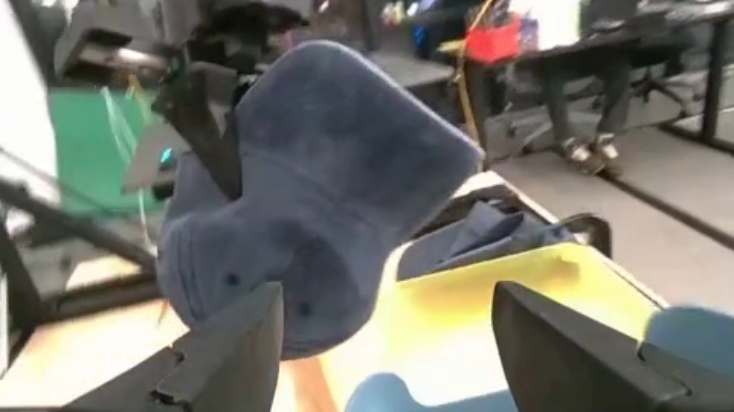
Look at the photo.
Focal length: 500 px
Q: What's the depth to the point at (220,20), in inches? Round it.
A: 12 in.
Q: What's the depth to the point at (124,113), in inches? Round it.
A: 131 in.
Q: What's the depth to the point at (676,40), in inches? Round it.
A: 128 in.
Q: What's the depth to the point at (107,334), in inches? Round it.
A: 26 in.
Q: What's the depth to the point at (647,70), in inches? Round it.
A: 140 in.
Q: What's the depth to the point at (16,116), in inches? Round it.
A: 126 in.
